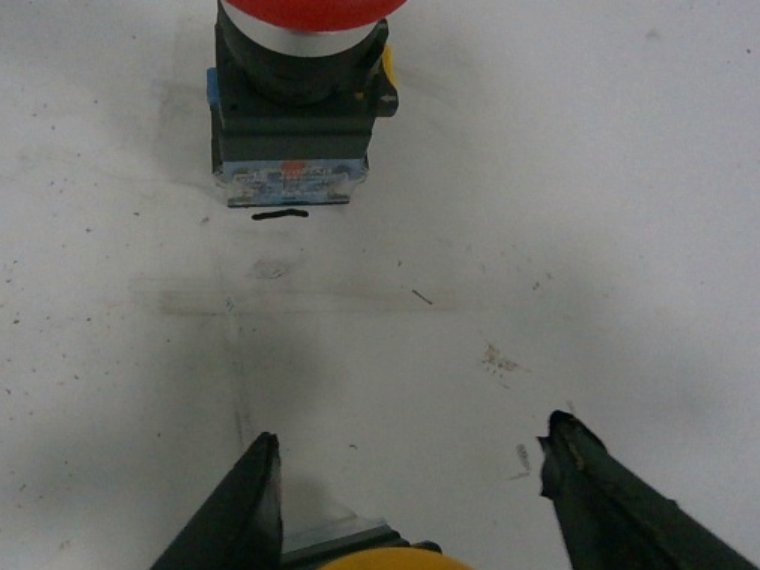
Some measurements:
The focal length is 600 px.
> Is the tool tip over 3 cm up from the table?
yes
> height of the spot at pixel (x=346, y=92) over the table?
4.3 cm
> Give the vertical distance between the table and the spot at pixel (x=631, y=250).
0.0 cm
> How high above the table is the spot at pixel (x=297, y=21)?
7.3 cm
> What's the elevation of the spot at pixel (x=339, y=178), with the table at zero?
1.6 cm
